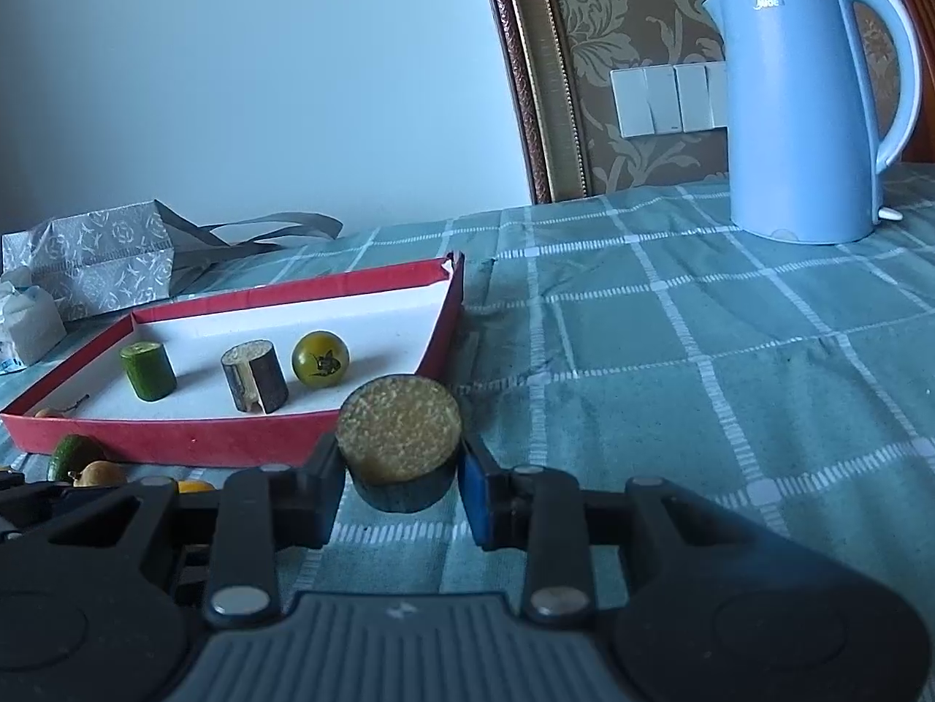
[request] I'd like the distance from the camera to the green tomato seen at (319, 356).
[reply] approx. 31.6 cm
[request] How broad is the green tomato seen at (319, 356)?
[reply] approx. 3.4 cm
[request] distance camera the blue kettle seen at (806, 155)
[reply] approx. 33.4 cm
